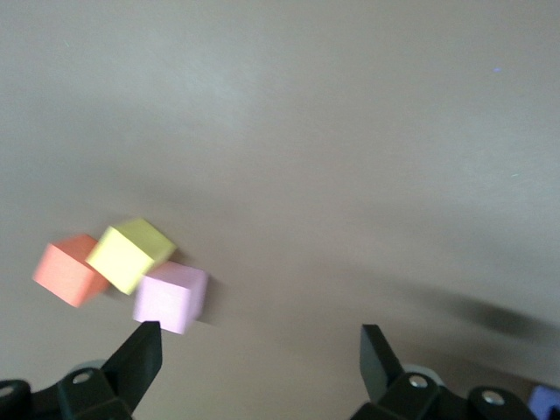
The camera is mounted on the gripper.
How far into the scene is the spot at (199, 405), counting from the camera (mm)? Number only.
499
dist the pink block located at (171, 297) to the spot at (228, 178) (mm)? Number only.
159
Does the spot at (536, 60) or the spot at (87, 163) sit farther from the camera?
spot at (87, 163)
